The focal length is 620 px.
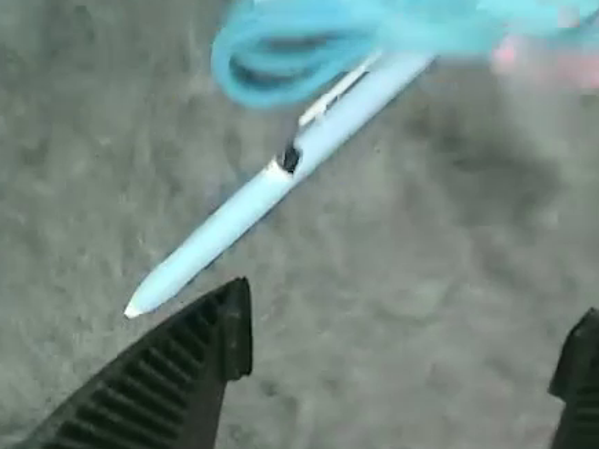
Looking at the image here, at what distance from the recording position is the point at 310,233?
20.8cm

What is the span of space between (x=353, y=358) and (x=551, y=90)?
111 millimetres

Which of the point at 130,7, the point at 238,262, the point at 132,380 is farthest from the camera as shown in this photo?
the point at 238,262

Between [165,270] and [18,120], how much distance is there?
6.7 cm

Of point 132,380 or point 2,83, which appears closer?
point 132,380

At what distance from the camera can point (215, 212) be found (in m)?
0.203

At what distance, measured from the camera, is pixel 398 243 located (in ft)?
0.686

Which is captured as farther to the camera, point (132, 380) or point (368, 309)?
point (368, 309)

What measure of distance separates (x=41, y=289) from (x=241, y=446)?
9.4 cm

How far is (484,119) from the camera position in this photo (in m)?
0.194

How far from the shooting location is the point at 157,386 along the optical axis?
0.102 m

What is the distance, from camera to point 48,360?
226mm

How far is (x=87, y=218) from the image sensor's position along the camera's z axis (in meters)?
0.205

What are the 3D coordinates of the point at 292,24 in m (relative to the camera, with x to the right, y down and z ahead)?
(-0.002, -0.055, 0.170)

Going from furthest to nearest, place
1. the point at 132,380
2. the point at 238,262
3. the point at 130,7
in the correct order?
the point at 238,262 > the point at 130,7 > the point at 132,380

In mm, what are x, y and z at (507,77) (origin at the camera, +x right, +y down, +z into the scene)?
(63, -45, 190)

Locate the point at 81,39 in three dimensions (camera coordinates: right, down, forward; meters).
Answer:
(-0.065, -0.055, 0.184)

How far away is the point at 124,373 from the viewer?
102 millimetres

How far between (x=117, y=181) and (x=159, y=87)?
34mm

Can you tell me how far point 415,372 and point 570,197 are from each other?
81mm

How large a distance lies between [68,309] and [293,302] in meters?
0.079

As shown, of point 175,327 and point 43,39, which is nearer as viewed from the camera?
point 175,327

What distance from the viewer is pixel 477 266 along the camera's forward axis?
0.699ft
